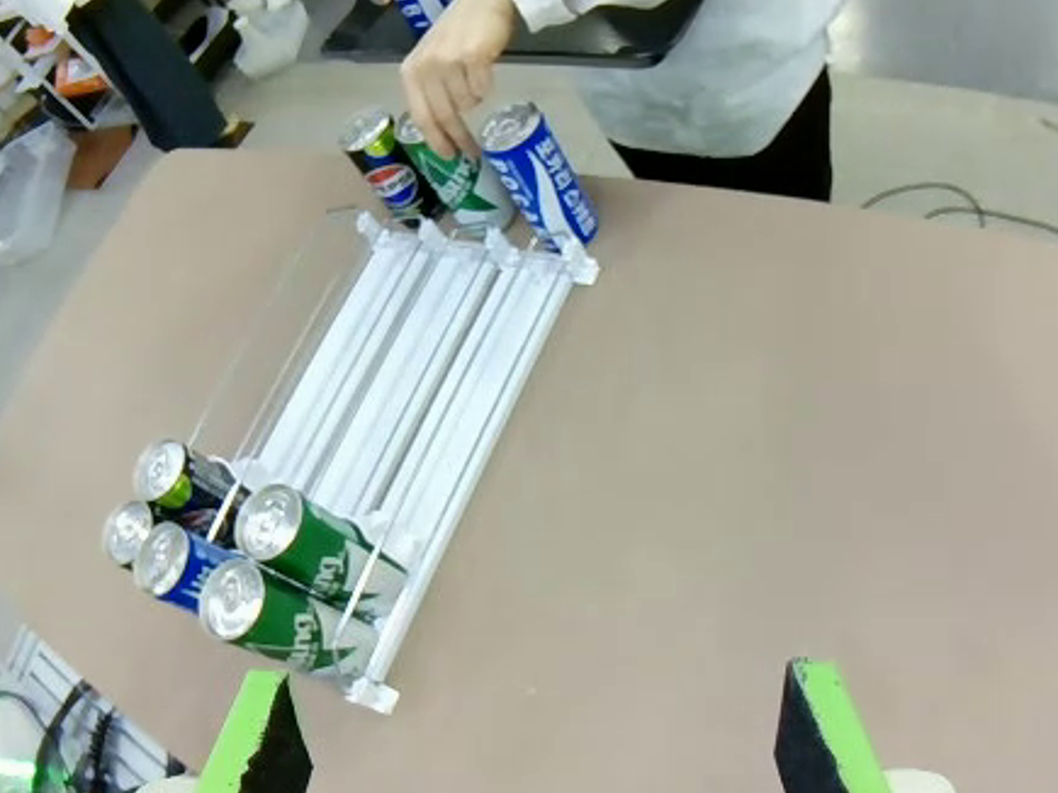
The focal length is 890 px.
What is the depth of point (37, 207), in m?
2.723
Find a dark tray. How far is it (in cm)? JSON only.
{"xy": [621, 37], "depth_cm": 63.9}
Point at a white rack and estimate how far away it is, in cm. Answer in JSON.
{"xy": [383, 431], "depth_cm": 70.2}
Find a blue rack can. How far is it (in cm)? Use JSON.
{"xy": [519, 142], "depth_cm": 62.2}
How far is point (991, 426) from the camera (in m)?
0.527
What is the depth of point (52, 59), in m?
2.793
